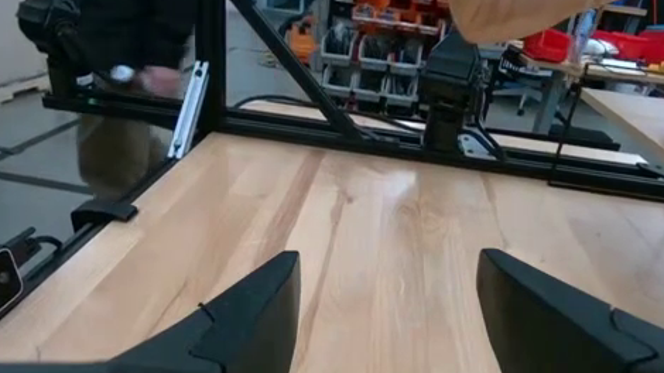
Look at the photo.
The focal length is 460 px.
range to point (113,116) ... 742 mm
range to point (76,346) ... 332 mm
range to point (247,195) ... 556 mm
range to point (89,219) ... 479 mm
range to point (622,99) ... 560 mm
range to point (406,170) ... 664 mm
